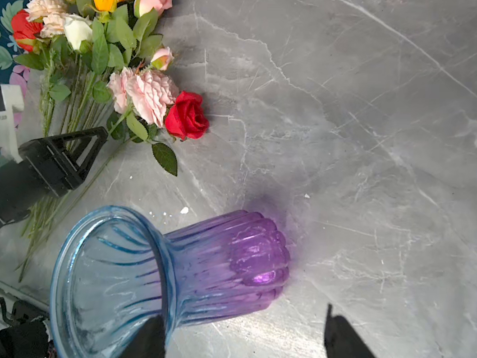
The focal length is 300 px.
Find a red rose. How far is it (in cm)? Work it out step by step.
Location: (185, 119)
Opposite edges: (179, 138), (200, 96)
Size in the image = √((200 - 179)² + (138 - 96)²) = 47 px
Real size ≈ 6.7 cm
Depth = focal length × real size / size in the image = 300 × 6.7 / 47 = 42.8 cm
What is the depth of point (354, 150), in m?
0.341
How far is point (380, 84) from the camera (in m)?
0.340
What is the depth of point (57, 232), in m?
0.546
